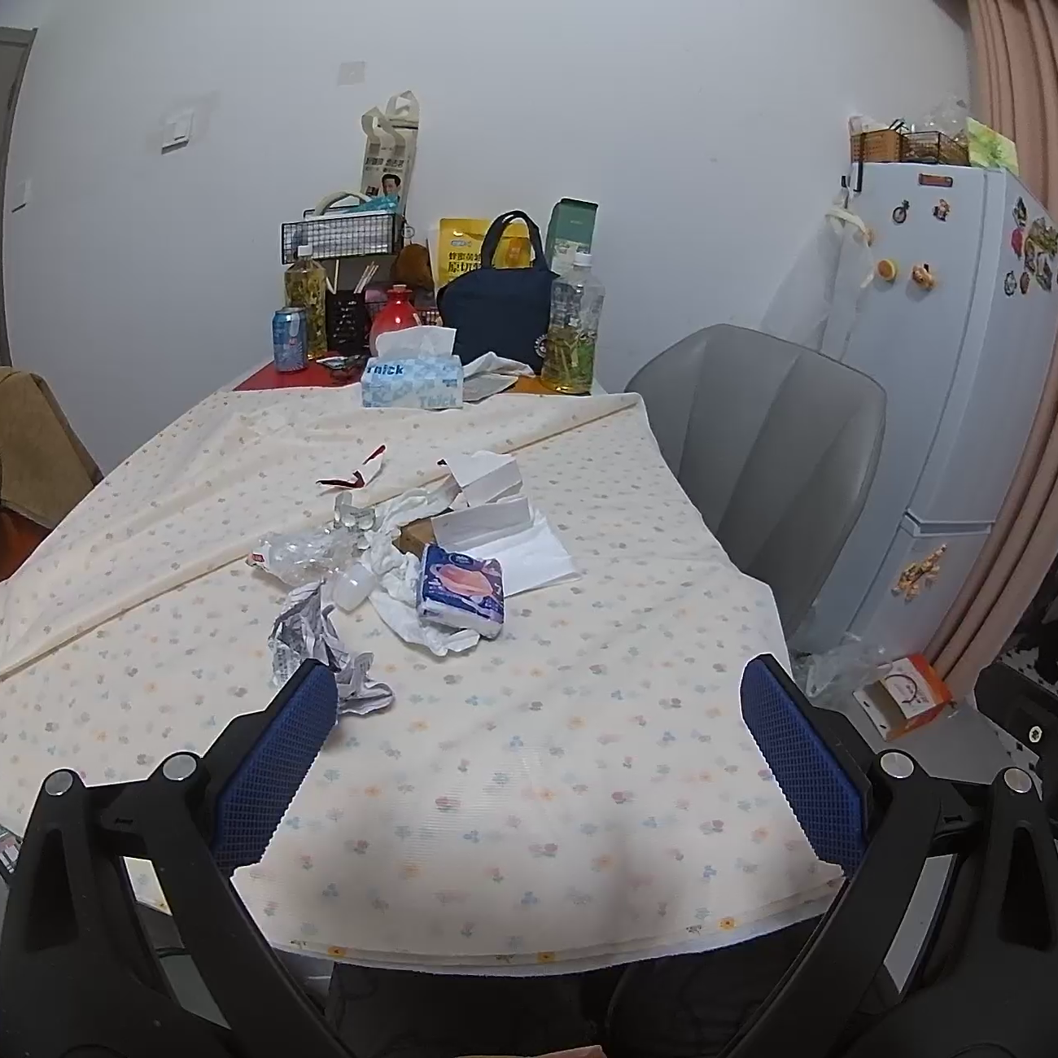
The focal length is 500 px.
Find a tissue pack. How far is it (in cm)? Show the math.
Location: (461, 592)
Endpoints: (421, 579), (503, 602)
Span in the image = sqrt((503 - 421)^2 + (602 - 579)^2) = 85 px
Real span ≈ 5.4 cm
Depth = focal length * real span / span in the image = 500 * 5.4 / 85 = 31.8 cm
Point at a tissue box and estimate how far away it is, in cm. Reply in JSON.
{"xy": [394, 380], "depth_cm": 61.8}
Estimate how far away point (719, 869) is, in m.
0.190
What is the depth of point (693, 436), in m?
0.826
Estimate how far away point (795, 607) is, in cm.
61.9
